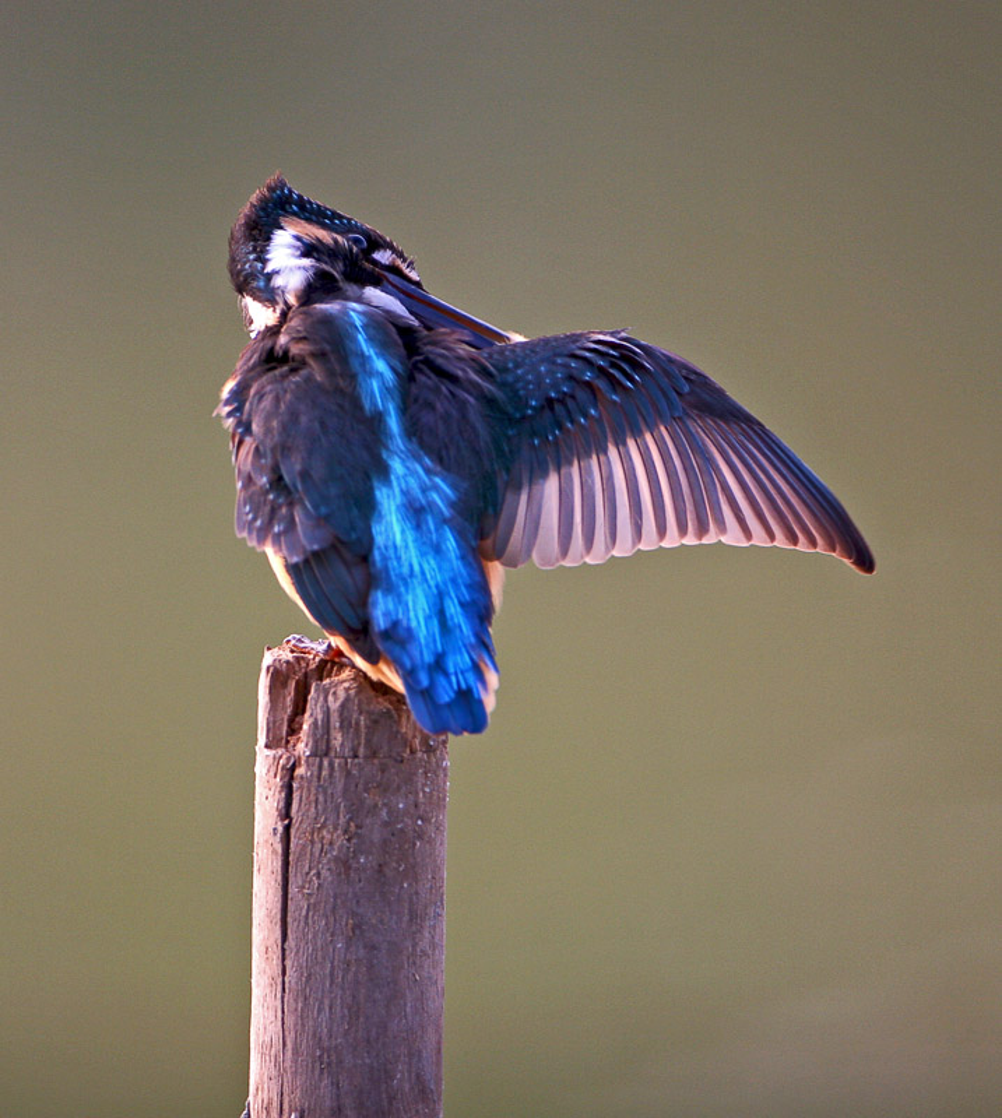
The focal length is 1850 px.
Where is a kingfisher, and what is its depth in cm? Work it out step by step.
Pixel: (468, 454)
Endpoints: (228, 387), (871, 566)
Span in the image = sqrt((871 - 228)^2 + (566 - 387)^2) = 667 px
True span ≈ 17.0 cm
Depth = focal length * true span / span in the image = 1850 * 17.0 / 667 = 47.2 cm
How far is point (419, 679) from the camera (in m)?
0.417
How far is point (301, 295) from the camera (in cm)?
48.4
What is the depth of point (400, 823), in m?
0.430
